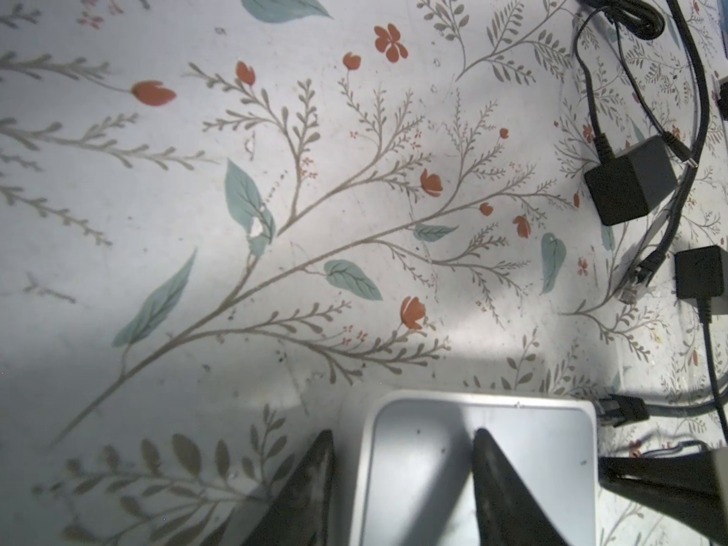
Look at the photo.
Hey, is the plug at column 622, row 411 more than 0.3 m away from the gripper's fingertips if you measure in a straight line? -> no
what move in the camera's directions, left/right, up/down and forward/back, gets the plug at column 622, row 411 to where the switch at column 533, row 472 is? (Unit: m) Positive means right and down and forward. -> (-0.064, +0.001, -0.045)
